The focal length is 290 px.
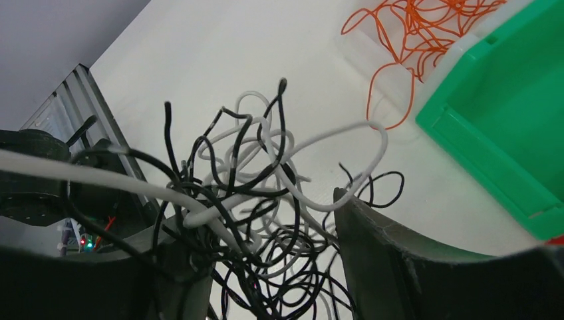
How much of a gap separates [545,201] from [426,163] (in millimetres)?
87

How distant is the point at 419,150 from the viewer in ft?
0.857

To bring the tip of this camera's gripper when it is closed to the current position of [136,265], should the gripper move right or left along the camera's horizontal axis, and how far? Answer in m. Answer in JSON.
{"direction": "left", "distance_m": 0.029}

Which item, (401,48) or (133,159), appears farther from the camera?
(133,159)

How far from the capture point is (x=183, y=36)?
1.454ft

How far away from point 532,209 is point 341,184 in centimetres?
14.2

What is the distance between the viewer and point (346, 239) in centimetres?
12.0

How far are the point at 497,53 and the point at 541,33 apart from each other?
4.6 centimetres

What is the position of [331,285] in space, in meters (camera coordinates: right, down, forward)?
(0.046, 0.111, 0.256)

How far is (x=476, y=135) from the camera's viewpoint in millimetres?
205

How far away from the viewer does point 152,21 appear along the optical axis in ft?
1.604

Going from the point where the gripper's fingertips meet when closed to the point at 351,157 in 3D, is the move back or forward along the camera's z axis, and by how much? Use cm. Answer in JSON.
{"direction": "forward", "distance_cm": 13.4}

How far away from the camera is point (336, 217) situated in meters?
0.145

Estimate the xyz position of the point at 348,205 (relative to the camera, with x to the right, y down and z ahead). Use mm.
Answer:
(28, 18, 117)

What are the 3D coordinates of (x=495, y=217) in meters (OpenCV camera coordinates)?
(0.169, 0.044, 0.225)

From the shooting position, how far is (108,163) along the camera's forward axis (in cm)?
41.4

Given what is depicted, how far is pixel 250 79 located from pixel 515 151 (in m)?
0.282

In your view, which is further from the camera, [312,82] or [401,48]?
[312,82]

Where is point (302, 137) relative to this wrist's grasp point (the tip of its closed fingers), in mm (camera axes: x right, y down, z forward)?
(25, -42, 163)

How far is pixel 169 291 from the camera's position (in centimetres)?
7.7

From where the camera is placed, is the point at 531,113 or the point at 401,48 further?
the point at 401,48

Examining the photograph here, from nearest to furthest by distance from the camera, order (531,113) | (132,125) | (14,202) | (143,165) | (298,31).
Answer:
(531,113) < (14,202) < (298,31) < (143,165) < (132,125)

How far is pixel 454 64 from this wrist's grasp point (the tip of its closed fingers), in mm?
159

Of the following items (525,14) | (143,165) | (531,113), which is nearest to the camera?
(525,14)

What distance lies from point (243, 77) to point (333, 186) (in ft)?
0.619

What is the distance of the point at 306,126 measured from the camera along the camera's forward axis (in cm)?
31.4

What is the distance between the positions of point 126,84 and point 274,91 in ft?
0.906
